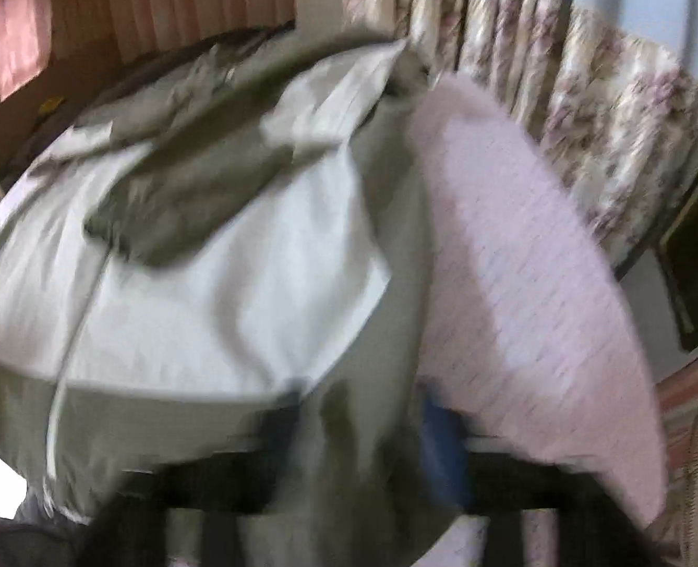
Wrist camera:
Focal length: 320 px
Q1. how far pixel column 587, row 175 from pixel column 478, row 57
Measure in millimetres.
A1. about 395 mm

Q2. Is pixel column 290, row 276 further away from the camera than pixel column 620, row 250? True or false?
A2. false

Q3. Which has the larger depth value, pixel column 478, row 57 or pixel column 472, row 177?
A3. pixel column 478, row 57

Q4. How far away does pixel column 587, row 175 sit from the point where this was shot (millimetres)?
A4. about 603 mm

Q5. Not the pixel distance, the real one: how far is pixel column 472, row 177 from pixel column 163, row 183 (millimetres)?
A5. about 278 mm

Q6. Camera-to-pixel column 163, row 237 range (millimetres)?
A6. about 216 mm

